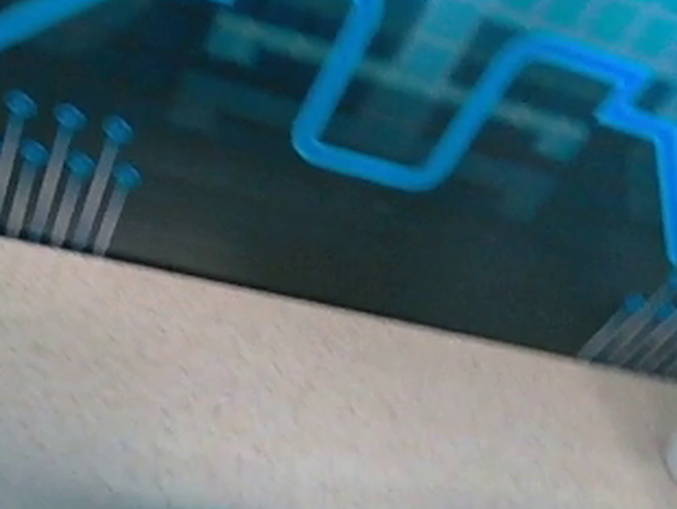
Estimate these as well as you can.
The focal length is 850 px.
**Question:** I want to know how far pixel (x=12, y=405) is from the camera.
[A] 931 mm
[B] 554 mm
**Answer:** [B]

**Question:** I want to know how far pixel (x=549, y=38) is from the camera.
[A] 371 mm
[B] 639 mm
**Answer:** [B]

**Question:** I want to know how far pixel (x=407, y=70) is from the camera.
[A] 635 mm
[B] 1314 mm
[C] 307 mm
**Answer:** [A]

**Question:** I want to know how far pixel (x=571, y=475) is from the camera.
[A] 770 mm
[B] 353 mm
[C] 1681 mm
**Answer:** [A]

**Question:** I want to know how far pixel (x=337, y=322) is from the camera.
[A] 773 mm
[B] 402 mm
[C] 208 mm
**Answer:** [A]

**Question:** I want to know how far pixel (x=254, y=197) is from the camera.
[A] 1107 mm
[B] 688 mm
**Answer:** [B]

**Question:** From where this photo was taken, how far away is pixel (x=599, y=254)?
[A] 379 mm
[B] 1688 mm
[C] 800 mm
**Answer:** [C]

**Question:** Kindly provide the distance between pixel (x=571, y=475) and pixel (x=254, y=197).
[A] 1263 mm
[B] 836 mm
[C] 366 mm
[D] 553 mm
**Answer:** [C]

